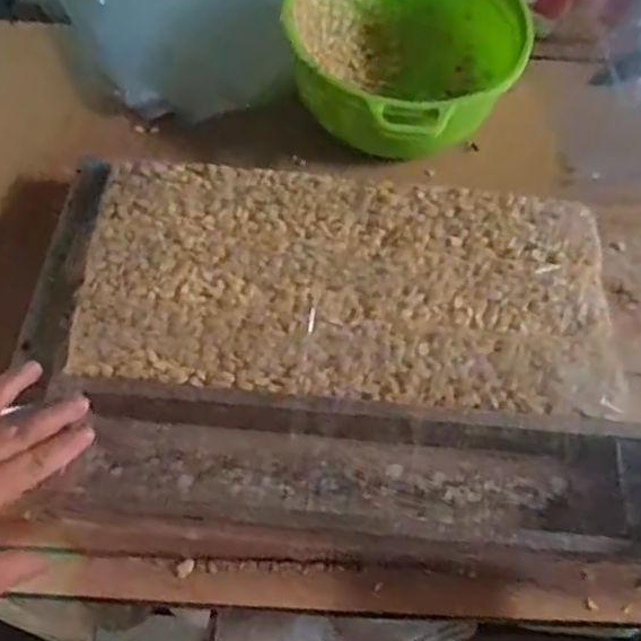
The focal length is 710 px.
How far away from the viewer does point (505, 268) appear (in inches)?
20.39

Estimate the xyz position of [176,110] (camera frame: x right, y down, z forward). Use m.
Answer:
(-0.134, -0.196, 0.674)

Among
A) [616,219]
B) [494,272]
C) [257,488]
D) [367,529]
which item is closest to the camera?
[367,529]

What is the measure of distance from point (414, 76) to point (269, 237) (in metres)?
0.306

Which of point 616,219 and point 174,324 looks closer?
point 174,324

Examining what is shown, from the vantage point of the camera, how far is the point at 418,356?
477mm

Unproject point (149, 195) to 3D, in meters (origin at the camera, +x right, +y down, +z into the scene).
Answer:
(-0.129, -0.093, 0.540)

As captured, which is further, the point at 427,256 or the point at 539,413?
the point at 427,256

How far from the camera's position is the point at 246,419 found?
0.457 meters

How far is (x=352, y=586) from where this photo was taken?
482mm

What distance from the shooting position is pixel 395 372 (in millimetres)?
469

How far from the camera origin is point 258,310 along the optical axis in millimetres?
492

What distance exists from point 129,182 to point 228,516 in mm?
265

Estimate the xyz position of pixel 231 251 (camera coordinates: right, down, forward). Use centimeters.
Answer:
(-6.4, -4.9, 51.4)

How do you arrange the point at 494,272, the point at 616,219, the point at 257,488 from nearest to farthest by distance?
the point at 257,488
the point at 494,272
the point at 616,219

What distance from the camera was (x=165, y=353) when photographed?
18.36 inches

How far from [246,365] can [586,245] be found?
0.893 ft

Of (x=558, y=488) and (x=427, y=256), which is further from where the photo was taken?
(x=427, y=256)

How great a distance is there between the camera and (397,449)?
47.3 centimetres

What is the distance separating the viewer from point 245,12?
66.3cm

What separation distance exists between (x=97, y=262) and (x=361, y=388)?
20.8 centimetres

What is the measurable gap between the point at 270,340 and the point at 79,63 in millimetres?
410

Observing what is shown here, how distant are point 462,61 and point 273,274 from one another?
33.7 cm
